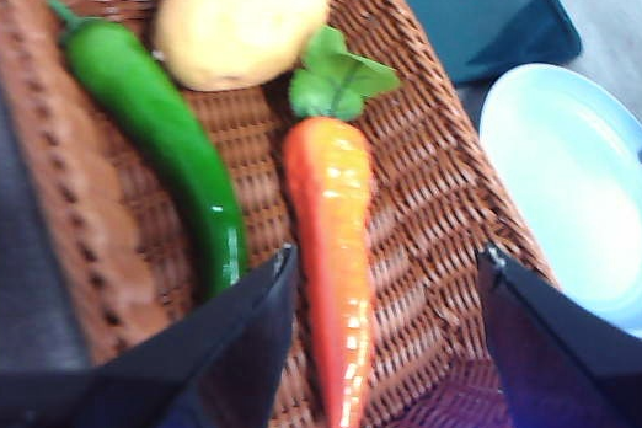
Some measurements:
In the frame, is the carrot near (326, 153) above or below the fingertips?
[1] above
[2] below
[1]
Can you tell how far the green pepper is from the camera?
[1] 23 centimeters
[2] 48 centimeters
[1]
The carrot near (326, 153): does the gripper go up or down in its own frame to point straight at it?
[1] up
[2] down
[2]
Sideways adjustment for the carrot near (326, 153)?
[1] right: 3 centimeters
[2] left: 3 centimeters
[2]
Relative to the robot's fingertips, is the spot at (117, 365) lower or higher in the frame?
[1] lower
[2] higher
[1]
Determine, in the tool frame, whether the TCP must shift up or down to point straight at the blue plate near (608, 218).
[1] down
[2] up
[1]
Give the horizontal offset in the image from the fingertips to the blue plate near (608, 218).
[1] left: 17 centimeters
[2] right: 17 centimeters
[2]
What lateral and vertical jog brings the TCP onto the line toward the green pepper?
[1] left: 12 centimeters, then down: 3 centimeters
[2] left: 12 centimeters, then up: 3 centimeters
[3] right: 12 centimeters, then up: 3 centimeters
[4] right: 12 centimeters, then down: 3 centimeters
[2]
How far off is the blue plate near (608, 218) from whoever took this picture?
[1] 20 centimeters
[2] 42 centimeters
[2]
